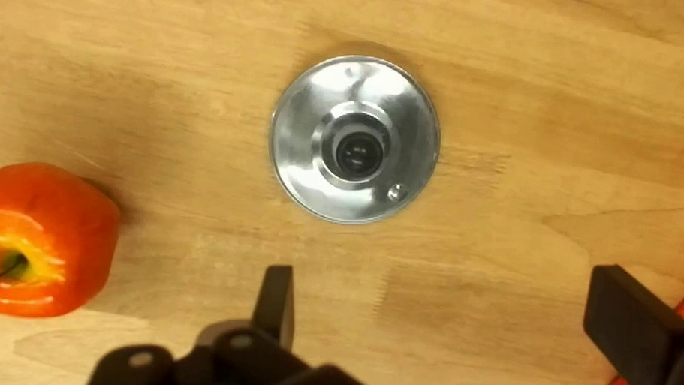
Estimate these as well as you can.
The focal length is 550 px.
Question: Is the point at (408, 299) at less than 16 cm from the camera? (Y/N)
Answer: N

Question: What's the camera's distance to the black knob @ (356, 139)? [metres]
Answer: ~0.308 m

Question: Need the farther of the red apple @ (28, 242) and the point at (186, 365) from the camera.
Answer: The red apple @ (28, 242)

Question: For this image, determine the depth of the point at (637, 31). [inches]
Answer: ~12.1 in

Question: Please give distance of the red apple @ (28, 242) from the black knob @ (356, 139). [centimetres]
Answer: ~17.0 cm

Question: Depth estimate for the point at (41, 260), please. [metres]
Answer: ~0.257 m

